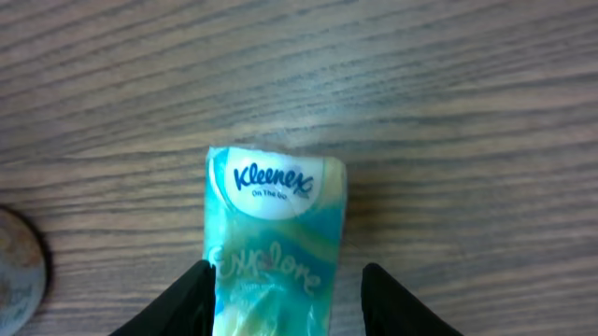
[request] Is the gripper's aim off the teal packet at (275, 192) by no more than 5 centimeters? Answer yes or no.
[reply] Yes
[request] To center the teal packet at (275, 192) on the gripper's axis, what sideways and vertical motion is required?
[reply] Left: 0.7 centimeters, then up: 2.3 centimeters
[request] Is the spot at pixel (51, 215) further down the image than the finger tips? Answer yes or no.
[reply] No
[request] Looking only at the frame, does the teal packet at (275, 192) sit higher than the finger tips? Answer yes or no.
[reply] Yes
